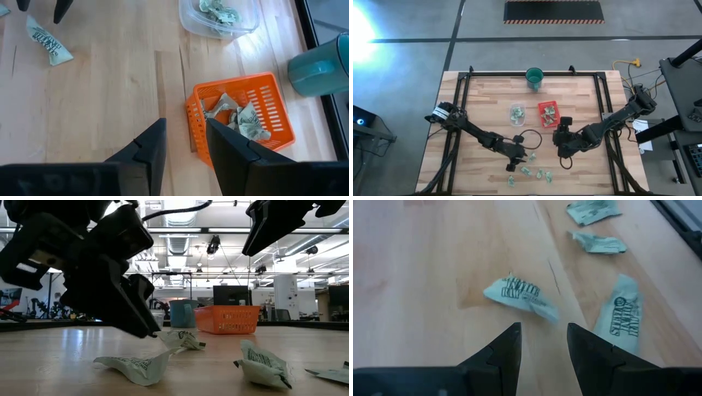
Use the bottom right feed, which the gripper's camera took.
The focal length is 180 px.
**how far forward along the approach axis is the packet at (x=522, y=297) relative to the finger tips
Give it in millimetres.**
13 millimetres

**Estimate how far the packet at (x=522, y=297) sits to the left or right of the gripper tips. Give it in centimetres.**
1.4 centimetres to the left

